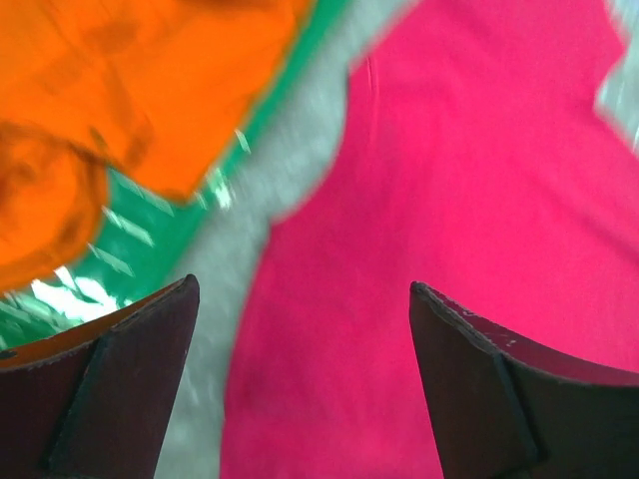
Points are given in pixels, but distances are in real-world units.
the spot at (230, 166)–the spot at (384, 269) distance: 15.8 cm
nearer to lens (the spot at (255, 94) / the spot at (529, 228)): the spot at (255, 94)
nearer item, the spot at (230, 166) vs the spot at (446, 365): the spot at (446, 365)
